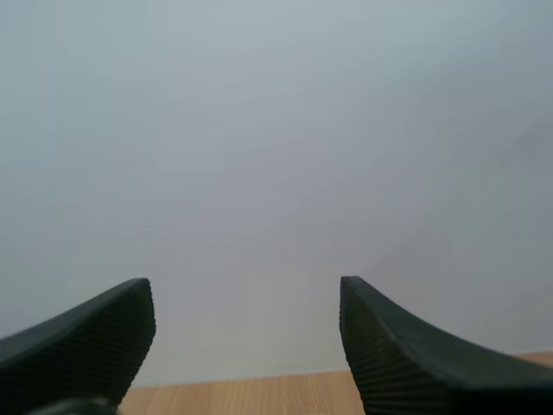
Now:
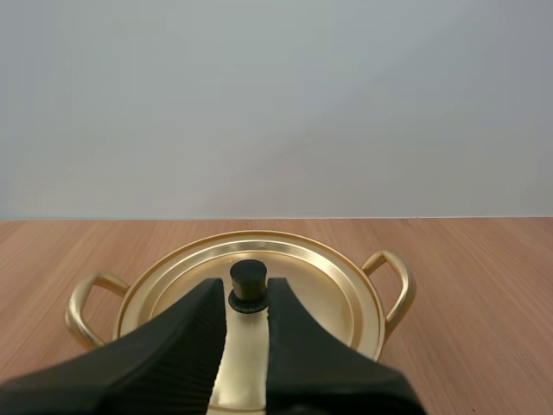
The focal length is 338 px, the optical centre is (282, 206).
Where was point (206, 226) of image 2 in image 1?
[260, 387]
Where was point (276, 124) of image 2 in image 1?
[316, 289]
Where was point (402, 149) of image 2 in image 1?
[436, 297]
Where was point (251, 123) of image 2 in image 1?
[294, 291]
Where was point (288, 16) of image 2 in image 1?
[316, 207]
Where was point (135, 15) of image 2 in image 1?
[194, 222]
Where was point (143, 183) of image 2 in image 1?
[201, 350]
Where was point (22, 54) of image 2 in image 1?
[109, 260]
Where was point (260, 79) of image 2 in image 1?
[298, 256]
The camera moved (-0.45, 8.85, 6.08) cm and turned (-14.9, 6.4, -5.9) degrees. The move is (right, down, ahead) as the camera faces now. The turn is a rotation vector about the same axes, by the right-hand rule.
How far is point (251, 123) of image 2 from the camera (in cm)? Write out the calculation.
Same point in image 1: (294, 291)
Lens distortion: small
Without the rotation = (294, 291) rotated by (14.9, -6.4, 5.9) degrees = (252, 200)
Parallax in y = 200 - 123 = 77 px
Pixels from centre = 200 - 206 = -6 px
Depth = (focal length * move down - pixels from centre * move ahead) / parallax = (338 * 8.85 - (-6) * 6.08) / 77 = (2991.3 - (-36.48)) / 77 = 3027.78 / 77 = 39.3 cm
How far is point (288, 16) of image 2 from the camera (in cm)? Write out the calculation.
Same point in image 1: (316, 207)
Lens distortion: small
Without the rotation = (316, 207) rotated by (14.9, -6.4, 5.9) degrees = (283, 119)
Parallax in y = 119 - 16 = 103 px
Pixels from centre = 119 - 206 = -87 px
Depth = (focal length * move down - pixels from centre * move ahead) / parallax = (338 * 8.85 - (-87) * 6.08) / 103 = (2991.3 - (-528.96)) / 103 = 3520.26 / 103 = 34.2 cm
